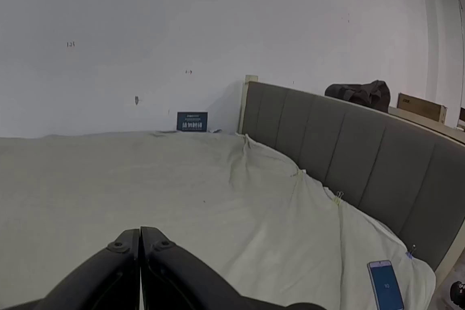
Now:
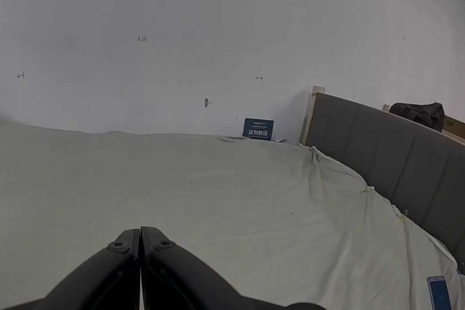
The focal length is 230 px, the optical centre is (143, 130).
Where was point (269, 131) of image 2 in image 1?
[203, 123]
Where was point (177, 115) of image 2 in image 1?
[109, 115]
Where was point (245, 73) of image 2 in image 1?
[173, 69]
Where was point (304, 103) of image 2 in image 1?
[238, 92]
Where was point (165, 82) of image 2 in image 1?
[95, 84]
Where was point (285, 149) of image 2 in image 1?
[217, 139]
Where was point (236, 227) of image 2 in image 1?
[141, 216]
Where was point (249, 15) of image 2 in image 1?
[175, 12]
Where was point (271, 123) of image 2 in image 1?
[205, 114]
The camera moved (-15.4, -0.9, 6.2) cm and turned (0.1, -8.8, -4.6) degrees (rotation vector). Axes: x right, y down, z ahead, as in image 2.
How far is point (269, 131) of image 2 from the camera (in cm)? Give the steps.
Match in image 1: (203, 123)
Lens distortion: too large to triangulate
Depth ~ 114.5 cm
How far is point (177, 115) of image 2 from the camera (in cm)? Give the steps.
Match in image 1: (109, 115)
Lens distortion: small
Corrected for the turn = (109, 115) rotated by (-0.1, 8.8, 4.6) degrees = (146, 114)
Parallax in x = 146 - 177 = -31 px
Pixels from centre = 146 - 143 = 3 px
Depth = (focal length * move right - pixels from centre * move ahead) / parallax = (230 * (-15.4) - 3 * 6.2) / (-31) = (-3542 - 18.6) / (-31) = -3560.6 / (-31) = 114.9 cm
